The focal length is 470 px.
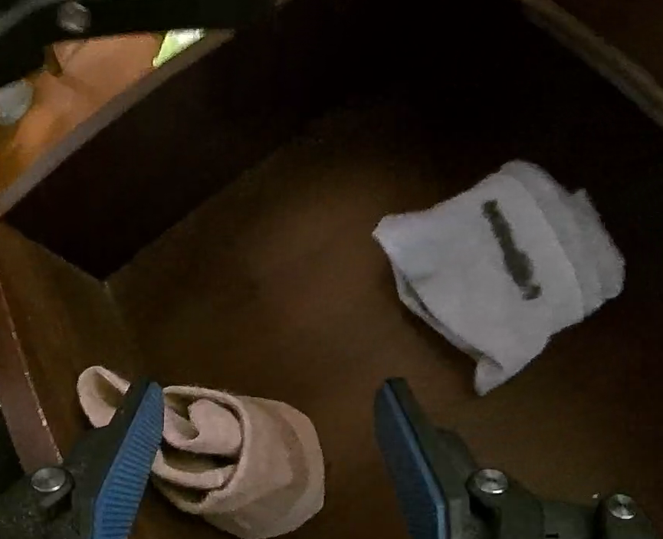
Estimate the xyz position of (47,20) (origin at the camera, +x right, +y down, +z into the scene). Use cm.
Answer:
(-3.2, -2.9, 4.1)

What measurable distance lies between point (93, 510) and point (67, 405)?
76 millimetres

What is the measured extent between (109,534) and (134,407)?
0.034 m

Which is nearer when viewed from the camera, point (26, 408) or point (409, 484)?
point (409, 484)

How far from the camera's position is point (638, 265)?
168 mm

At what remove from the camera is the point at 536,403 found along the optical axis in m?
0.158

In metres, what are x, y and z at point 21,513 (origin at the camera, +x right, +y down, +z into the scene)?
(-0.049, 0.041, 0.057)

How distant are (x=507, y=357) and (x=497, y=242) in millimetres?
38

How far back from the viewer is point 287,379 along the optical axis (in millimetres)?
173

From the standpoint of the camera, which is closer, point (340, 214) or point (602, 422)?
point (602, 422)

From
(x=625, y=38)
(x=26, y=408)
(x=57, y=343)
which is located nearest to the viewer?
(x=625, y=38)

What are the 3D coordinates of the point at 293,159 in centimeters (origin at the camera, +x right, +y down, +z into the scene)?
(-1.6, -4.9, 20.4)

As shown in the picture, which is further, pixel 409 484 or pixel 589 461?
pixel 589 461

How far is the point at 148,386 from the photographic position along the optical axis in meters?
0.104

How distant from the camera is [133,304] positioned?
0.630 feet

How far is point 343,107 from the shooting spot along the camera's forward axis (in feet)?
0.684

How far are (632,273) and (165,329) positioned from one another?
19.7 cm

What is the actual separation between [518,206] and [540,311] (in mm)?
37

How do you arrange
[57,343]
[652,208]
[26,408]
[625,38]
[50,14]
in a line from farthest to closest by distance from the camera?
1. [652,208]
2. [57,343]
3. [26,408]
4. [625,38]
5. [50,14]

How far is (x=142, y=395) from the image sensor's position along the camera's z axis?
0.100 m

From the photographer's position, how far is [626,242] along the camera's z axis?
0.172 meters

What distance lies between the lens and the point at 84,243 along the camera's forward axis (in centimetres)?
17.9

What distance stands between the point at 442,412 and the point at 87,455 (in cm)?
12.3
